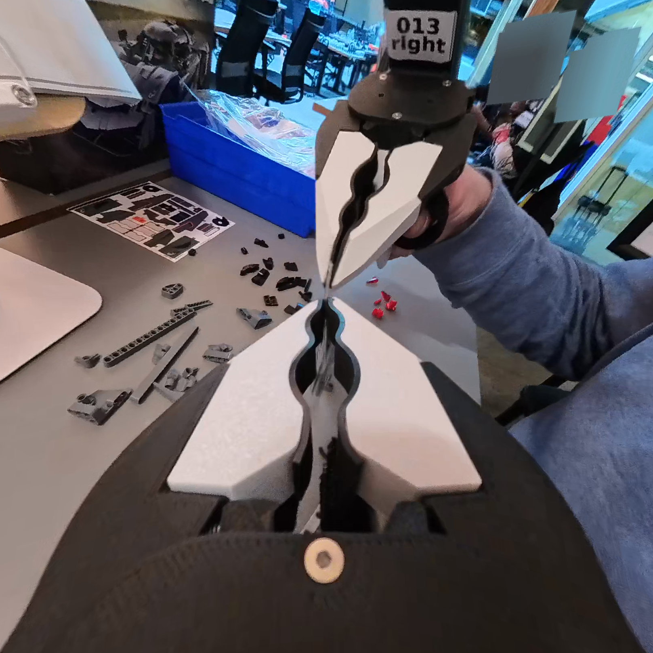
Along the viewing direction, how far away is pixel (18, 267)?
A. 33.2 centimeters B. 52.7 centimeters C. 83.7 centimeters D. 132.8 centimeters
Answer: A
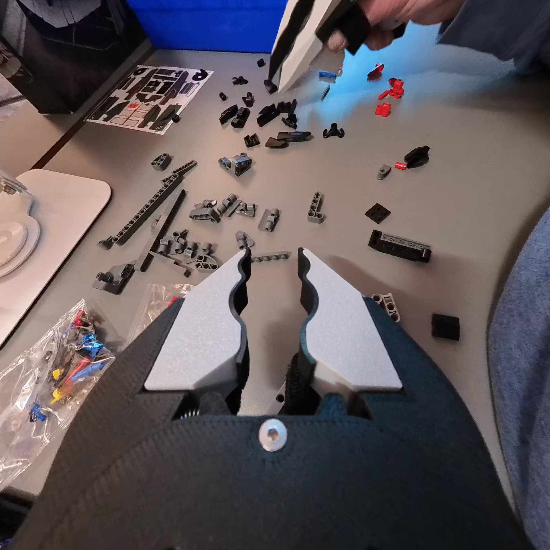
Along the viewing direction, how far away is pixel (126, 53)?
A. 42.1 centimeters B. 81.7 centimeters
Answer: A
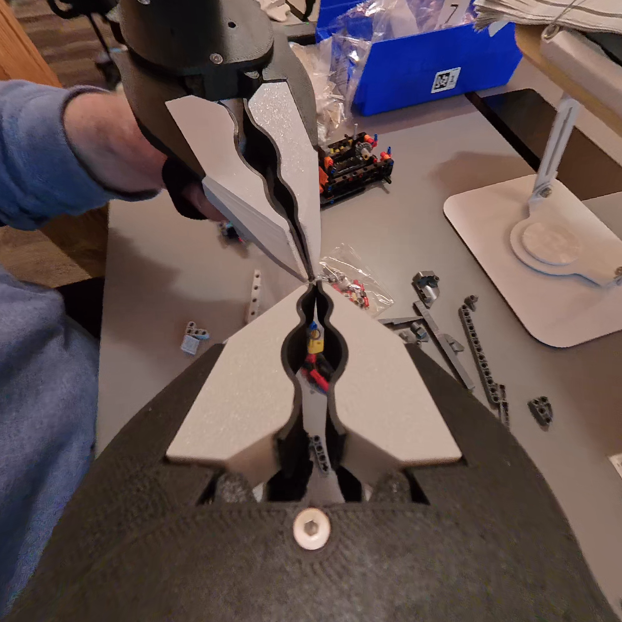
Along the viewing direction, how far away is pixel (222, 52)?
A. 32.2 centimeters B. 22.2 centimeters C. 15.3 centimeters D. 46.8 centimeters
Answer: C
